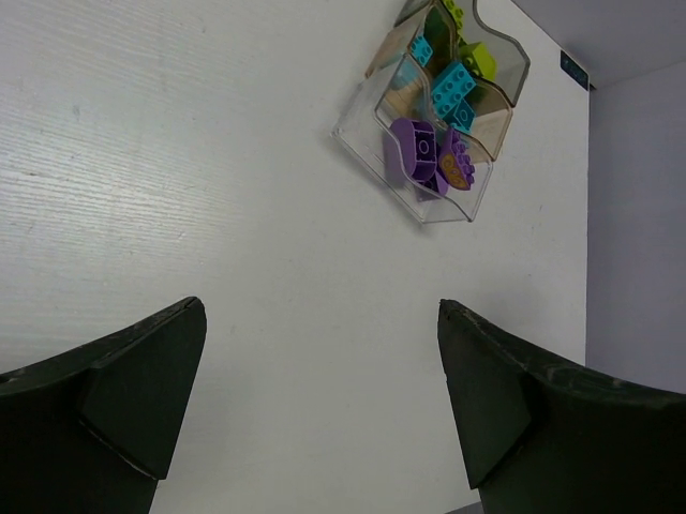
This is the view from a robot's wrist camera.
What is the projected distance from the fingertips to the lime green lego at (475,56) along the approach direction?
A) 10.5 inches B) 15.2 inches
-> B) 15.2 inches
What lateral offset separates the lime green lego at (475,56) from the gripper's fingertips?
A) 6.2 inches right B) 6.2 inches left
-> A) 6.2 inches right
